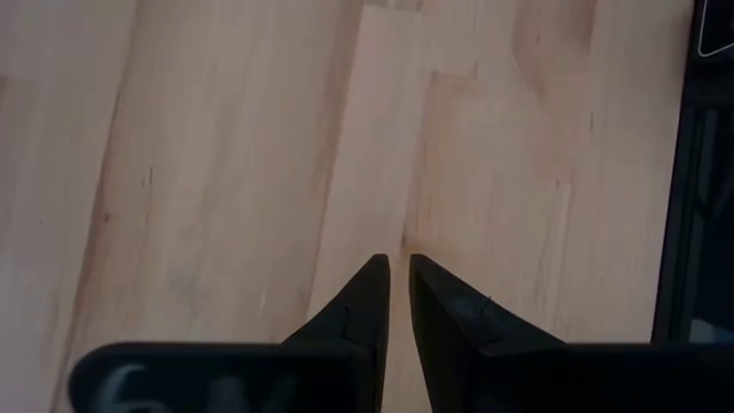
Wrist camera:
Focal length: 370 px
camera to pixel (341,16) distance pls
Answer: 22.3 cm
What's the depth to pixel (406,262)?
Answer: 21.8 cm
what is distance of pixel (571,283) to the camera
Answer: 21.7 cm
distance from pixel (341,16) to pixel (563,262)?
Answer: 19.8 cm
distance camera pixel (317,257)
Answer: 21.8 cm
